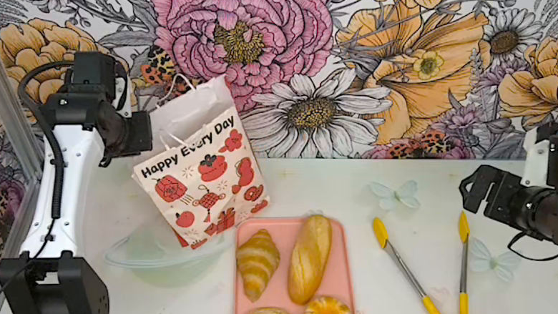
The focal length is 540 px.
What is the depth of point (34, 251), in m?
0.60
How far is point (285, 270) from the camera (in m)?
1.03
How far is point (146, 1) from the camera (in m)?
0.98
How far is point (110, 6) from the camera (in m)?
0.98
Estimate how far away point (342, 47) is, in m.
1.05
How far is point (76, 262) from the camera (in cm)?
59.5
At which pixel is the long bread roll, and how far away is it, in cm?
(312, 243), 104.3 cm
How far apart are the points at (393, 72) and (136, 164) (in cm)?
54.0
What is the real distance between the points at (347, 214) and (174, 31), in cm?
49.9
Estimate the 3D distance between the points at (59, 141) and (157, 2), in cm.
43.0
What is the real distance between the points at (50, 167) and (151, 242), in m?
0.47
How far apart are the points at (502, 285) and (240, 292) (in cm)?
50.2
